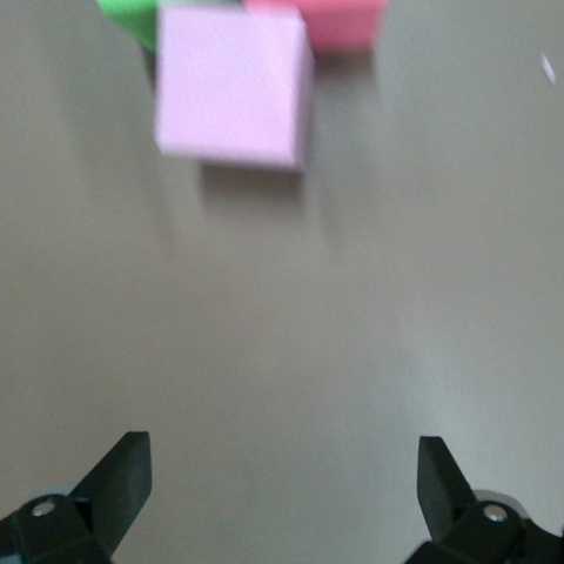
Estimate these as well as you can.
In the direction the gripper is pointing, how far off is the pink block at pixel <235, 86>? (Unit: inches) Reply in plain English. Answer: I'd say 1.6 inches.
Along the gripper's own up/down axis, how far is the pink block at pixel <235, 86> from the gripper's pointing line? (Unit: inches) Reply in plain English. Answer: 5.7 inches up in the wrist view.
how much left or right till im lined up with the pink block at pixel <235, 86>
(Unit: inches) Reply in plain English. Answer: Something like 0.9 inches left.
